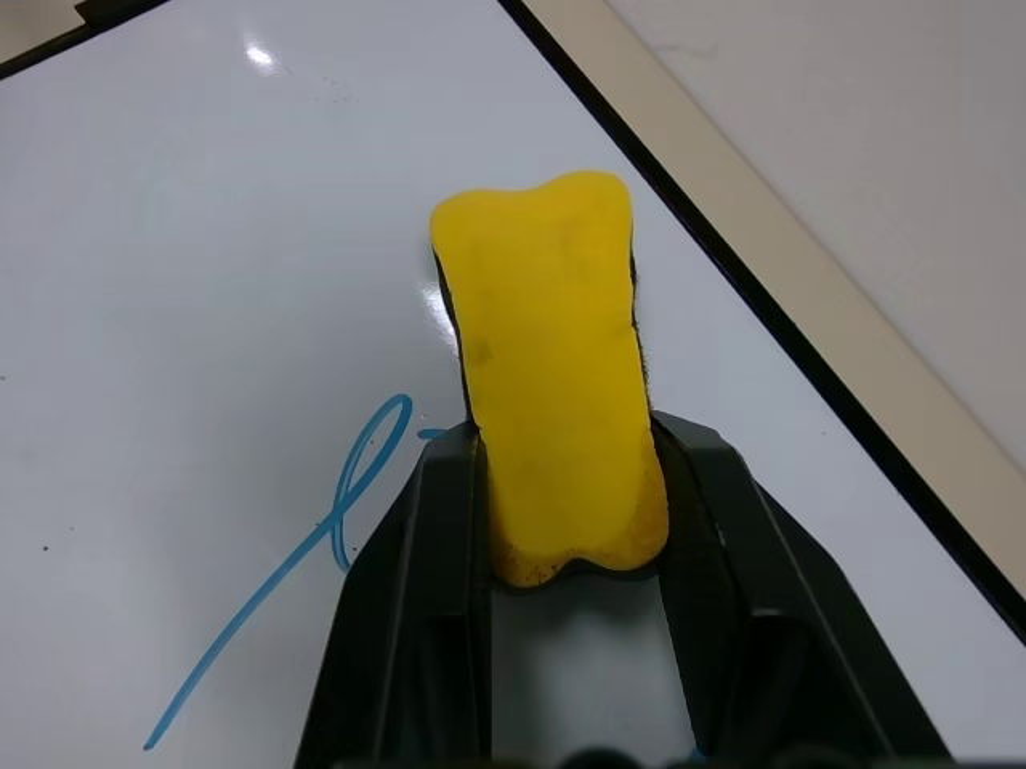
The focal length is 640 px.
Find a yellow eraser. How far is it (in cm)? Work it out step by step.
Pixel: (553, 361)
Opposite edges: (467, 395), (642, 363)
Size in pixels = sqrt((642 - 467)**2 + (395 - 363)**2) = 178 px
Actual size ~ 2.7 cm
Depth = focal length * actual size / size in pixels = 640 * 2.7 / 178 = 9.7 cm
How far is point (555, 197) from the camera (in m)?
0.103
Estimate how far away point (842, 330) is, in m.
0.119
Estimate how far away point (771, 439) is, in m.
0.111
